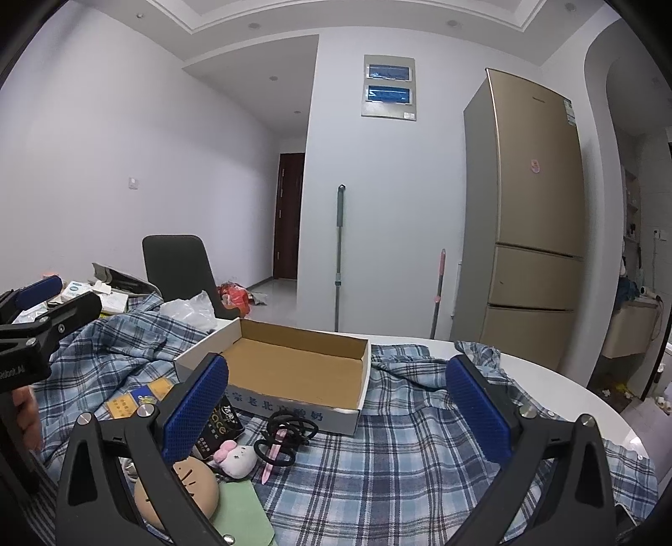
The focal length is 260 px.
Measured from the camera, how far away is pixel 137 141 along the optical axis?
127.0 cm

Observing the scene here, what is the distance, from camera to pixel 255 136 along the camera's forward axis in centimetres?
309.8

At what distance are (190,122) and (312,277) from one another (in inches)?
75.11

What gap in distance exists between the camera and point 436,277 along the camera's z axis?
54.91 inches

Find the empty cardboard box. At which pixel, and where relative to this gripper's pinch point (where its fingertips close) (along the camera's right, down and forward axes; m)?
(293, 370), offset (-0.063, 0.099, 0.242)

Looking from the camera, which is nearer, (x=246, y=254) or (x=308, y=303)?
(x=308, y=303)

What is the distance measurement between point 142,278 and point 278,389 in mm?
1934

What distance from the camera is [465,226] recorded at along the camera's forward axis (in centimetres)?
128.3

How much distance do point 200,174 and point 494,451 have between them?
274.7cm

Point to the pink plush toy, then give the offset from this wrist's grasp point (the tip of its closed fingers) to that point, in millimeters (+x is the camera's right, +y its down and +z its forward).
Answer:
(235, 455), offset (-87, 116, 46)

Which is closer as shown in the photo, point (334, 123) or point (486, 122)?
point (486, 122)

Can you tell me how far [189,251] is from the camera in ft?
3.07

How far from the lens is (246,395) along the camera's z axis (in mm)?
255

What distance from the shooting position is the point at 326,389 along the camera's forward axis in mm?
331

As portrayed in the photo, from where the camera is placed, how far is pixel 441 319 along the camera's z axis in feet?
4.69

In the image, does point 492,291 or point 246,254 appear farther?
point 246,254

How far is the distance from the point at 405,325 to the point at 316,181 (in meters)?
0.99

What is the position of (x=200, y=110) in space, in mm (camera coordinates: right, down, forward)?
(-1306, -1654, 1859)

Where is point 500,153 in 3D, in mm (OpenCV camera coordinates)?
(660, -507, 783)
